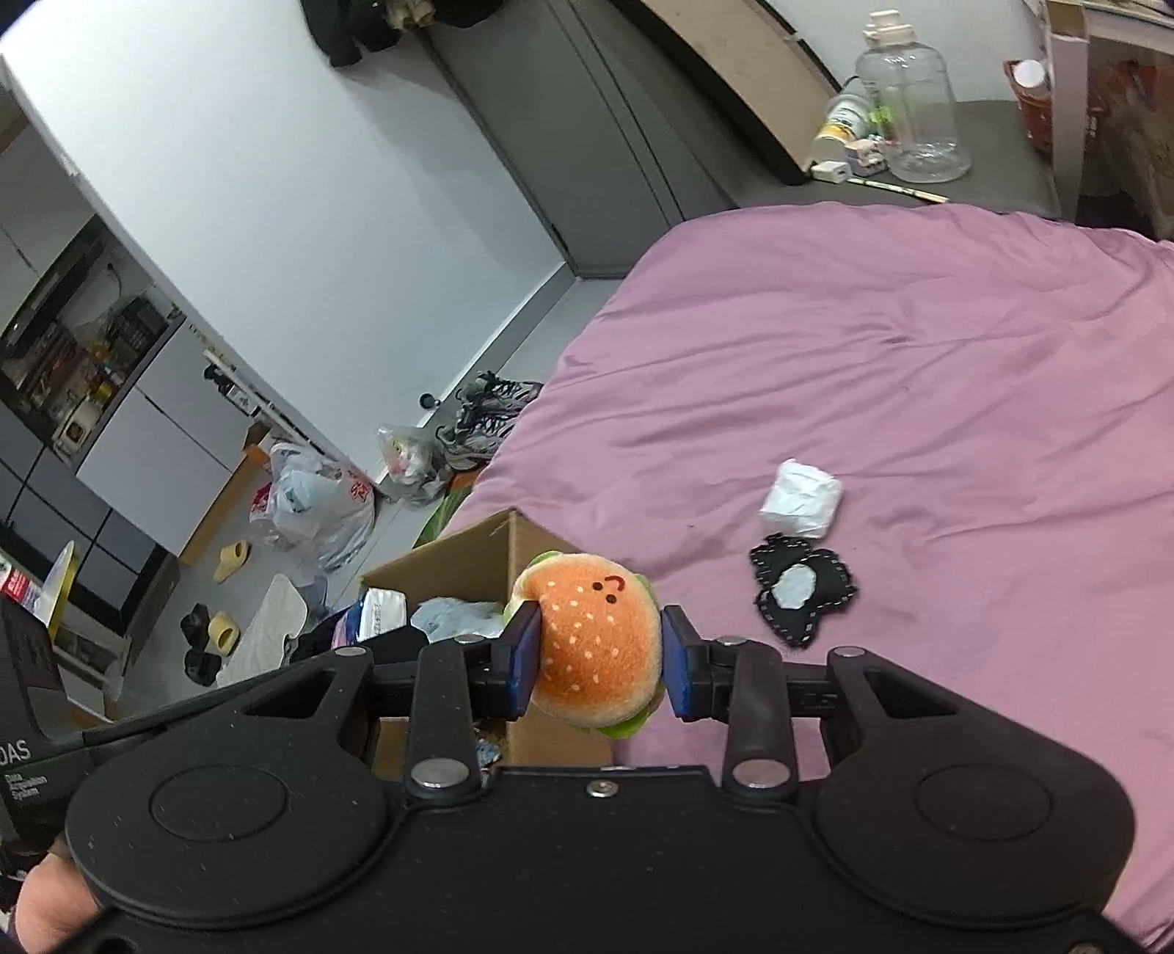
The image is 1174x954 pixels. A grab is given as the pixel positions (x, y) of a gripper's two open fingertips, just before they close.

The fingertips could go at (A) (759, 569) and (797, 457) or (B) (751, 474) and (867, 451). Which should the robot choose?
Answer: A

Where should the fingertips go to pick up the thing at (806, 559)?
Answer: [[743, 514], [864, 489]]

